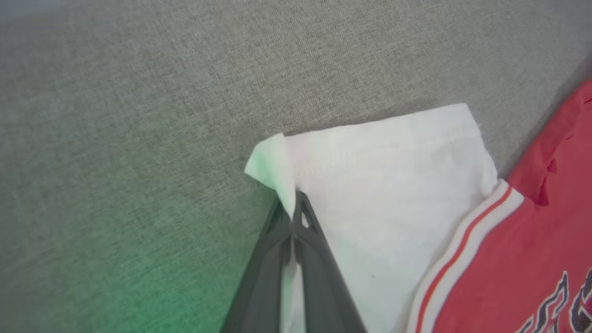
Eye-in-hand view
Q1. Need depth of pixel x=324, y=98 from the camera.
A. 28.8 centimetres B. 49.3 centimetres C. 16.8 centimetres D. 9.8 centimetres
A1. D.

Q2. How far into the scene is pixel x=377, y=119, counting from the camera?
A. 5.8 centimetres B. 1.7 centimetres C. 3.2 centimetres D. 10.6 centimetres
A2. D.

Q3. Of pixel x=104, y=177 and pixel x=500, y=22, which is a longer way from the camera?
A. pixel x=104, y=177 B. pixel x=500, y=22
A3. B.

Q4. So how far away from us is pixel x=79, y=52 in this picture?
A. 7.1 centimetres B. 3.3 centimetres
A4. A.

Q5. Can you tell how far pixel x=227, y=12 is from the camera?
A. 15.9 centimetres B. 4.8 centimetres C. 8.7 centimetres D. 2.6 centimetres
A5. C.

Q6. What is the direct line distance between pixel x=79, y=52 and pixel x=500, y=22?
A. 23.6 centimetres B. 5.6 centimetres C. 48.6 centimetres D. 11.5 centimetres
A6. A.

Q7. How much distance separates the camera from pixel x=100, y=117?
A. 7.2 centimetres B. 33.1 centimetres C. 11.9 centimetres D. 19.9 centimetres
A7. A.

